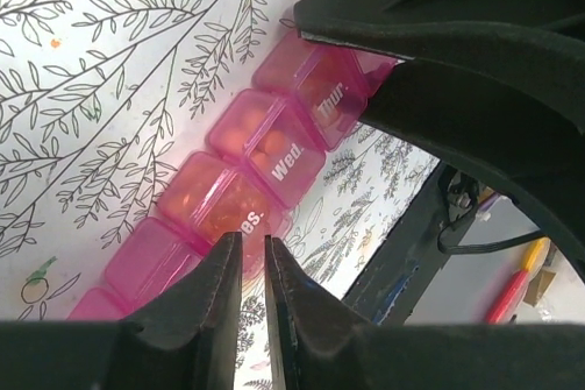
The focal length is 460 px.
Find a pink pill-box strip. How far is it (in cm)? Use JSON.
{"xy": [271, 139], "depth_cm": 15.2}
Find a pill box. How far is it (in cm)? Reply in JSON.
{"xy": [212, 199], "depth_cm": 14.8}
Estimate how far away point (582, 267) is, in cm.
13.5
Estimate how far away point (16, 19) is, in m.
0.107
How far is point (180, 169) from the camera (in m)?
0.158
